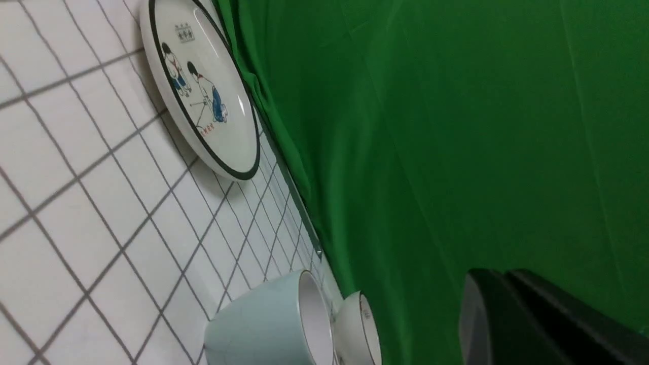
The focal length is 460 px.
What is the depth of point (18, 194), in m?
0.211
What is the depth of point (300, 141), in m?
0.646
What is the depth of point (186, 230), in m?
0.343
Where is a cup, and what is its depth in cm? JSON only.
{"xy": [269, 330], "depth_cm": 30.0}
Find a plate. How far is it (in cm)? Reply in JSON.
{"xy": [196, 74], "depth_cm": 44.0}
